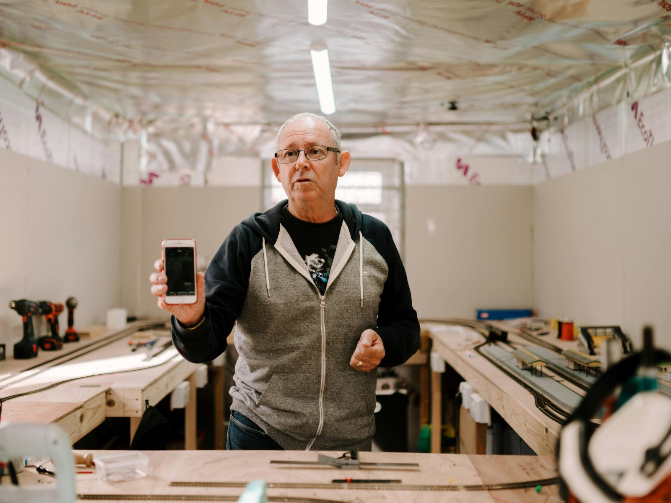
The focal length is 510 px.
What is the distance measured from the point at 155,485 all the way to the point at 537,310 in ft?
11.4

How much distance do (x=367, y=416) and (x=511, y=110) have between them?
2921 millimetres

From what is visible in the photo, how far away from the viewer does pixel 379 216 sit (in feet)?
13.4

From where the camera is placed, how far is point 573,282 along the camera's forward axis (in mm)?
3384

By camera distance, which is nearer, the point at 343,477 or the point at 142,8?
the point at 343,477

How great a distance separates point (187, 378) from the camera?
2956mm

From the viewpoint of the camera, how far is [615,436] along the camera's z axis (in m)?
0.70

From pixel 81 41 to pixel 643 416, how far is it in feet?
8.51

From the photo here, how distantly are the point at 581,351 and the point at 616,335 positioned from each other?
22cm

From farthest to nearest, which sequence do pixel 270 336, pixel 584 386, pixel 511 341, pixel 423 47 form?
pixel 511 341 > pixel 423 47 > pixel 584 386 > pixel 270 336

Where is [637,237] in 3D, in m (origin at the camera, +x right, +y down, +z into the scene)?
(1.54, -0.07, 2.61)

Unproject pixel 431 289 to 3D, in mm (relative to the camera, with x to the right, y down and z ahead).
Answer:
(772, 301, 4104)

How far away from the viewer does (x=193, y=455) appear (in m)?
1.29

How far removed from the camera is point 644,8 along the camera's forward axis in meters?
2.02

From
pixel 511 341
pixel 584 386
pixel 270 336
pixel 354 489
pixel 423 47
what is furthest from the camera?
pixel 511 341

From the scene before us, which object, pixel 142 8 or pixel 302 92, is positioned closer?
pixel 142 8

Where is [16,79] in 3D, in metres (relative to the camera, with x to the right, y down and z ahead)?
(-1.63, -0.88, 2.59)

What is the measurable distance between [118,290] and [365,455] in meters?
3.23

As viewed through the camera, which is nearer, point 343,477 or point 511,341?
point 343,477

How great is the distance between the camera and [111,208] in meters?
3.83

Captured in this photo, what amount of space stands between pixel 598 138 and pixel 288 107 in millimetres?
2013

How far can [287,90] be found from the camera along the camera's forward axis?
3189 millimetres

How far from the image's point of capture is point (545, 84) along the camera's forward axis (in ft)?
10.1
